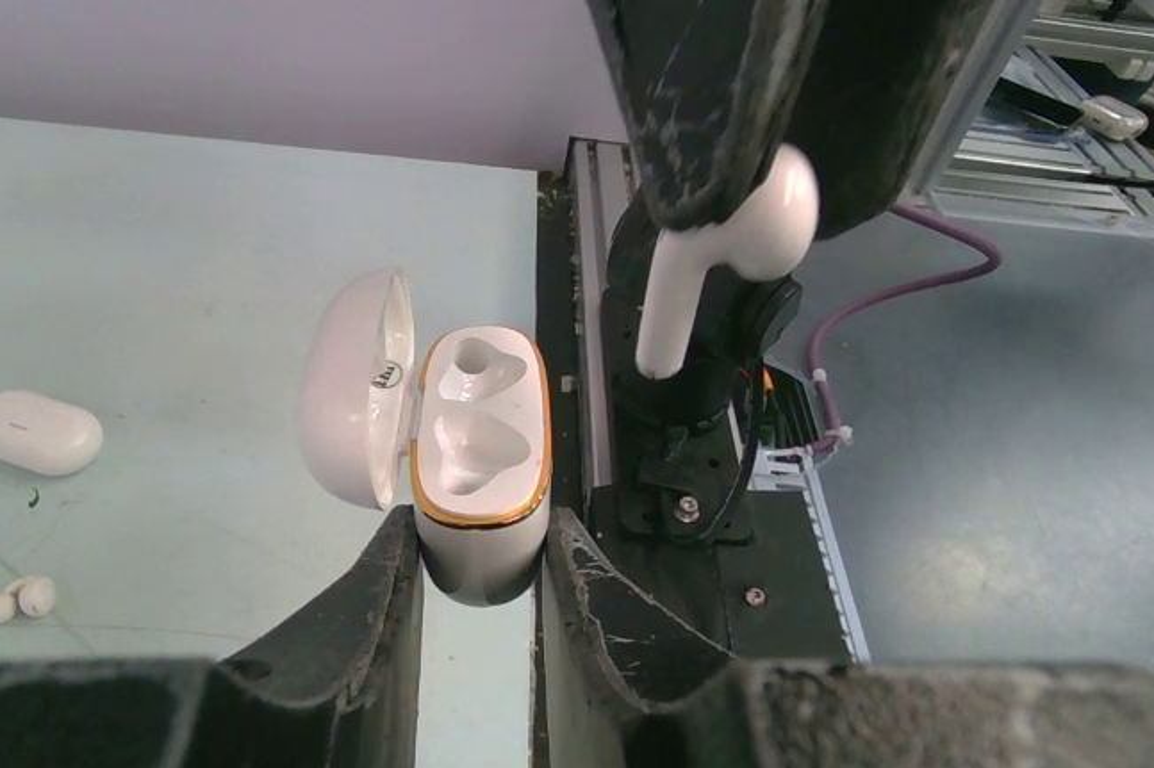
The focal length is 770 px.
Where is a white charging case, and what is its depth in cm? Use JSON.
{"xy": [468, 423], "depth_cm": 12.9}
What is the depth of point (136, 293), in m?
0.49
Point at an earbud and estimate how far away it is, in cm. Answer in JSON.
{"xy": [32, 588], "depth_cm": 33.4}
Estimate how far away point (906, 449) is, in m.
0.46
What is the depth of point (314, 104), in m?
0.65
